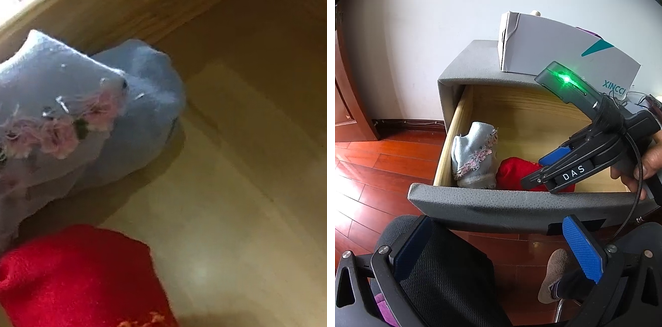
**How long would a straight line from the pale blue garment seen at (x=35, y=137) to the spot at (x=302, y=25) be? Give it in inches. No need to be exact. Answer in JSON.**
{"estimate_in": 7}

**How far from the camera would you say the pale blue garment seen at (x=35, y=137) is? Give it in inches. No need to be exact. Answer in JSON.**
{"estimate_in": 5}

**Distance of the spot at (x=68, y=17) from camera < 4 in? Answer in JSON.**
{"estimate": false}

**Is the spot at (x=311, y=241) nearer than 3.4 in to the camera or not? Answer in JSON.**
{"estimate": false}

